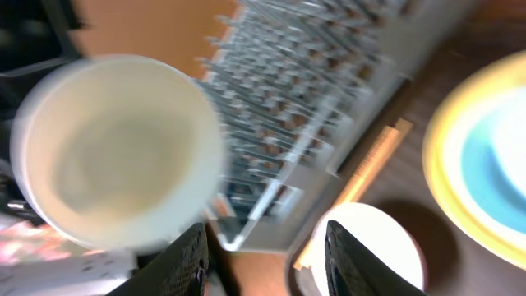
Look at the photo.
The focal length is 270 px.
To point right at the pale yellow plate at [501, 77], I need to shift 23 cm to the right and 3 cm up.
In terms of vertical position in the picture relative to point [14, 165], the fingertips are further down.
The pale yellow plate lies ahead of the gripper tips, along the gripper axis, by 18 cm.
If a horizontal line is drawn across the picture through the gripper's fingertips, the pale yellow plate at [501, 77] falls above it.
